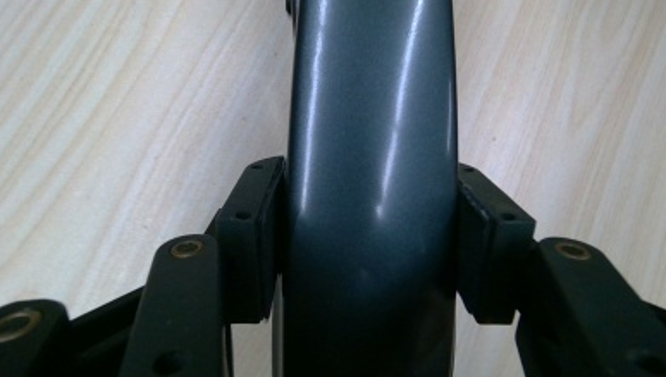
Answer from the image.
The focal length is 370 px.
Question: Say the depth of point (x=606, y=164). Give it in inches.
Answer: 6.5

Question: Say the depth of point (x=295, y=152). Give it in inches.
Answer: 3.6

Question: Say the depth of point (x=186, y=121). Give it in inches.
Answer: 6.3

Question: Say the depth of point (x=193, y=47). Give it in inches.
Answer: 6.6

